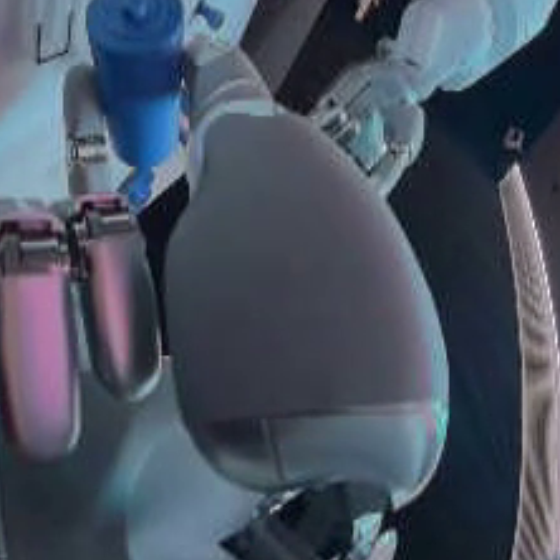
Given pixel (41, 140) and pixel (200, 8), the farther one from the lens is pixel (200, 8).
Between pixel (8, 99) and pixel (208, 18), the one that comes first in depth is pixel (8, 99).
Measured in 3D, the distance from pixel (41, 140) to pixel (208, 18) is 13.4 cm.
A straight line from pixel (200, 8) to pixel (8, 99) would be 14.4 cm long.
